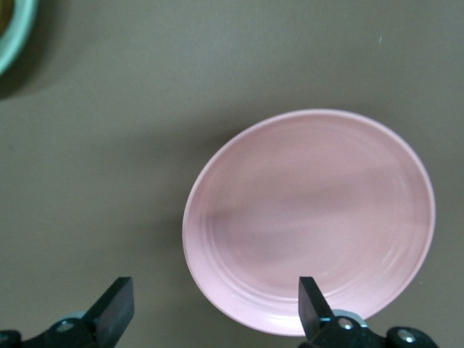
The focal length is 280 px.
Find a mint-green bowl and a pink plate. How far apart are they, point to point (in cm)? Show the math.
Mint-green bowl: at (15, 35), depth ≈ 18.8 cm
Pink plate: at (317, 193), depth ≈ 23.5 cm
Gap in the image plane ≈ 24.3 cm
Depth gap = 23.5 - 18.8 = 4.7 cm
Total distance = √(gap in the image plane² + depth gap²) = √(24.3² + 4.7²) = 24.8 cm
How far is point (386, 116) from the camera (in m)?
0.218
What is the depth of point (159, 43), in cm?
19.9
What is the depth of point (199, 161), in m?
0.227
